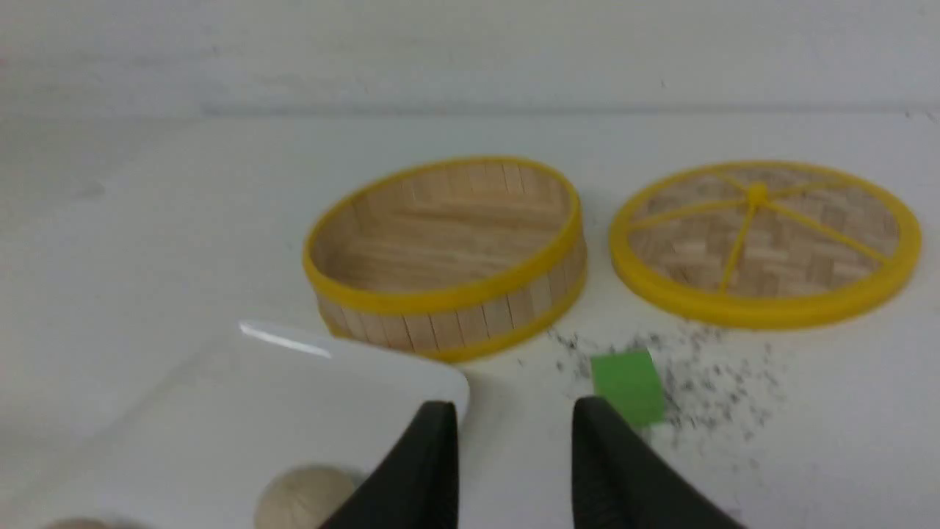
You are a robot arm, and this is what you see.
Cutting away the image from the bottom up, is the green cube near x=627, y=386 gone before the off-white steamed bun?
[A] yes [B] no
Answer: [B] no
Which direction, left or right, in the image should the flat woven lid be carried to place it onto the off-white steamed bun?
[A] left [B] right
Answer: [A] left
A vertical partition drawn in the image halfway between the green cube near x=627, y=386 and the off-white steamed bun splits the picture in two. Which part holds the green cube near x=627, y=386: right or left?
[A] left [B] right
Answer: [B] right
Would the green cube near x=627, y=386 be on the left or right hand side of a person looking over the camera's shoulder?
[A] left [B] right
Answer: [B] right
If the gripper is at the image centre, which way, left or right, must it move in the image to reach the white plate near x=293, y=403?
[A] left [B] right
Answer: [A] left
